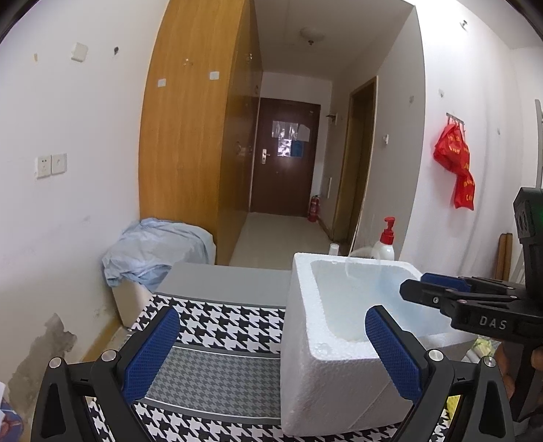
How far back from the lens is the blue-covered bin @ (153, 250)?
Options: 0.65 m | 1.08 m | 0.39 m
1.08 m
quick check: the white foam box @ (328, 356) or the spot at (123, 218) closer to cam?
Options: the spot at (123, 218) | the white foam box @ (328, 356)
the white foam box @ (328, 356)
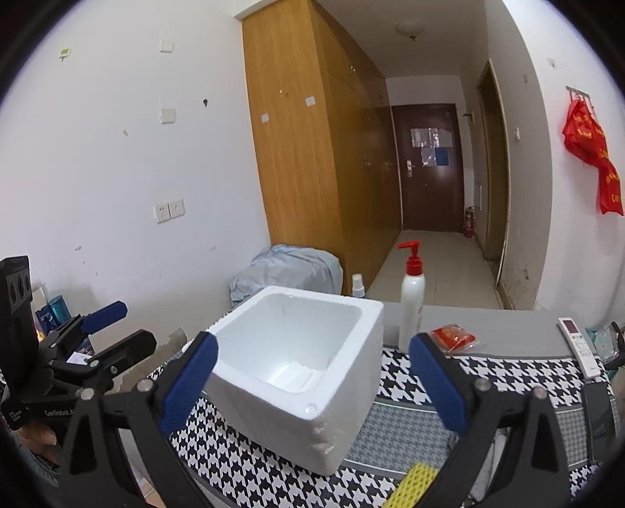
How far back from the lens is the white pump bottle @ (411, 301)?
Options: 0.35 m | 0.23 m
0.35 m
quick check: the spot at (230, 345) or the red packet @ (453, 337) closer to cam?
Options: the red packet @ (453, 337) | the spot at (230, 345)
the spot at (230, 345)
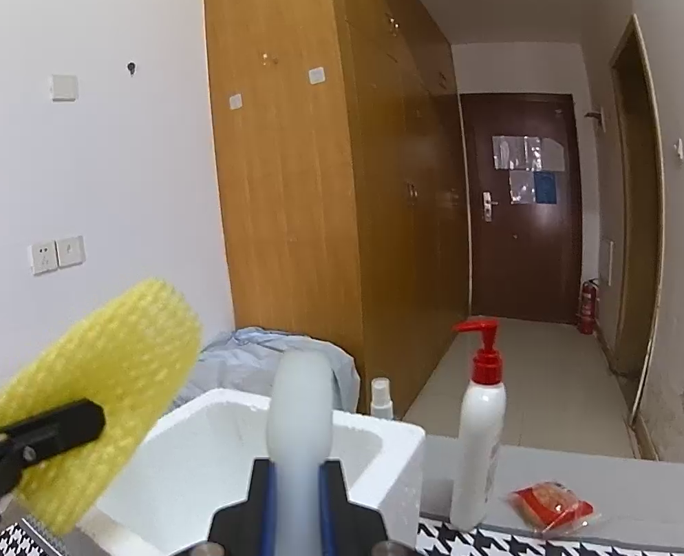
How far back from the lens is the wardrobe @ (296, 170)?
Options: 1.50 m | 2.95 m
1.50 m
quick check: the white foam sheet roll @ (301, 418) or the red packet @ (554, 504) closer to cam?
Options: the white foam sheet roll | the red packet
the white foam sheet roll
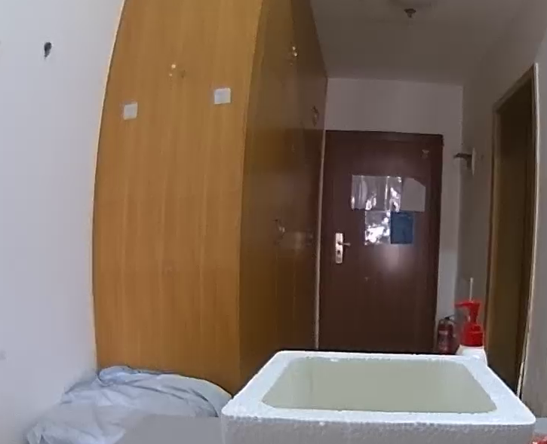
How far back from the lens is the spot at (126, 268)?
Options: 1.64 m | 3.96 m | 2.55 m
1.64 m
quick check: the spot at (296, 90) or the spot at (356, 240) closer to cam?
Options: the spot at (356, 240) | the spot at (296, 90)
the spot at (296, 90)
